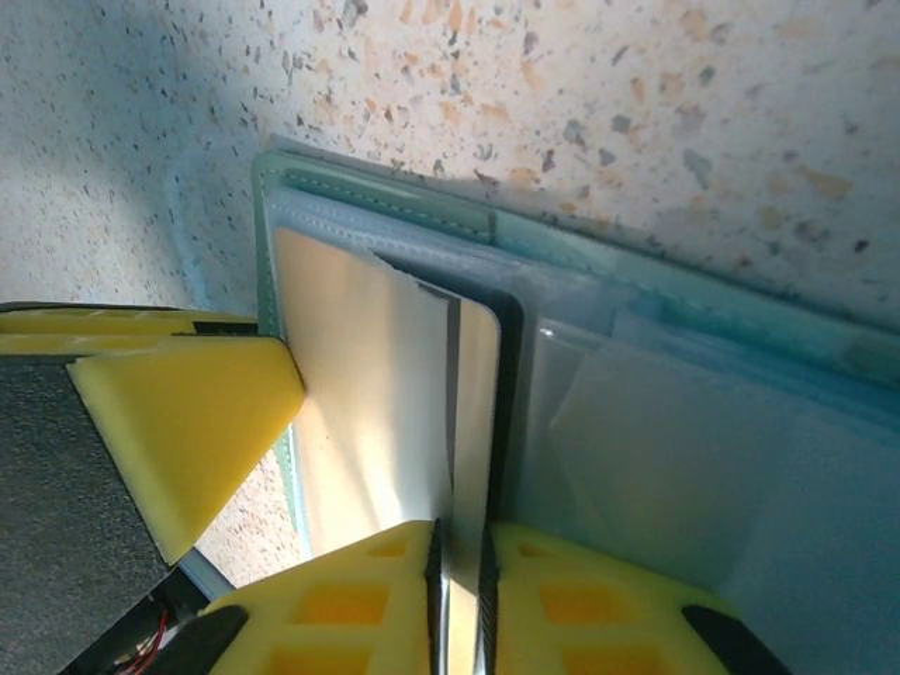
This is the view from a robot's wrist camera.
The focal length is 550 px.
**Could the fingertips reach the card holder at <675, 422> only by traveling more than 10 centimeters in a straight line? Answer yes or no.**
no

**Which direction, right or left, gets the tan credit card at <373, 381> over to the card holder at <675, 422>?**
right

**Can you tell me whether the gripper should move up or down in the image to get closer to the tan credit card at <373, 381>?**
up

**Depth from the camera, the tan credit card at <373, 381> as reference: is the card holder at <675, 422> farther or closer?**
closer

